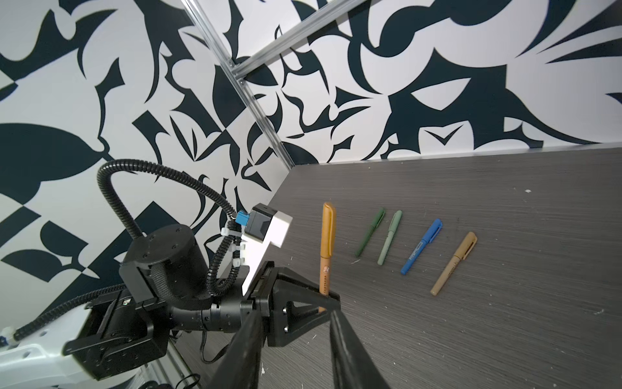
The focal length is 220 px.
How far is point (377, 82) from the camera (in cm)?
57.3
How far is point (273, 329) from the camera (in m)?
0.240
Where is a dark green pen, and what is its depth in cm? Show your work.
Position in the image: (381, 212)
Endpoints: (357, 256), (384, 208)
Size in the image = √((384 - 357)² + (256 - 208)²) = 55 px
True size ≈ 13.6 cm
Distance from the camera = focal length × true size / size in the image = 220 × 13.6 / 55 = 54.4 cm
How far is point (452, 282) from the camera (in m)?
0.387
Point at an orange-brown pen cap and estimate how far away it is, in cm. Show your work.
Position in the image: (465, 247)
Endpoints: (458, 257), (474, 234)
Size in the image = √((474 - 458)² + (257 - 234)²) = 28 px
True size ≈ 5.4 cm
Distance from the camera = focal length × true size / size in the image = 220 × 5.4 / 28 = 42.4 cm
